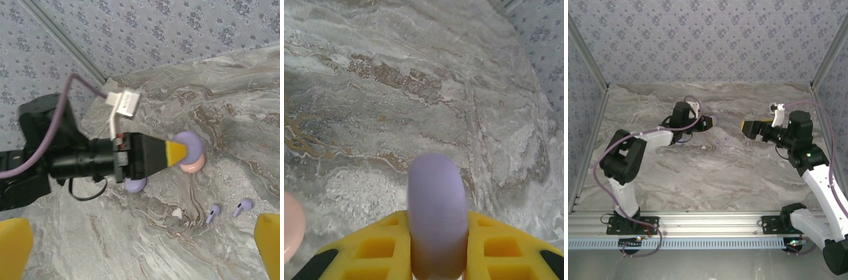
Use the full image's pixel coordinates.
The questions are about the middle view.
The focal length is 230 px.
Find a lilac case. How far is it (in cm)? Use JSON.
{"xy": [438, 187], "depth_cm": 7.1}
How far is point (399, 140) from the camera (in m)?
0.225
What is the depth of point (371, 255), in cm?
7.1
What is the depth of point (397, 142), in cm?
22.3
